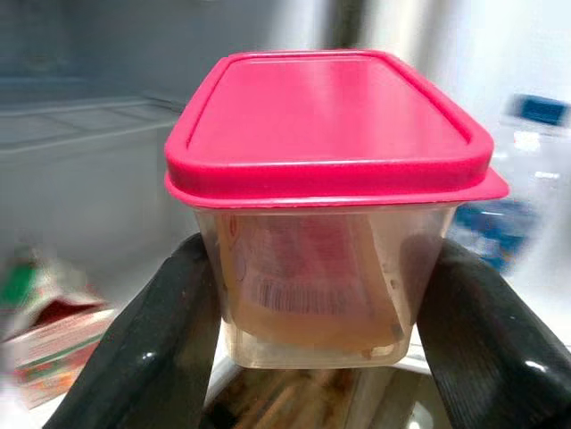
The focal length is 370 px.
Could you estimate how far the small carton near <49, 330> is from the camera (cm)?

25.4 cm or so.

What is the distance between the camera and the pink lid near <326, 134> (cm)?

Somewhere near 7.1 cm.

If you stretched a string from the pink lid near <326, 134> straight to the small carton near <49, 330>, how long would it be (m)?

Looks like 0.270 m.

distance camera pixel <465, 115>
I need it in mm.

Roughly 76 mm.

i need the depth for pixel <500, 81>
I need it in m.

0.239 m from the camera.

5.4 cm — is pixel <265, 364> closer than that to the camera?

no

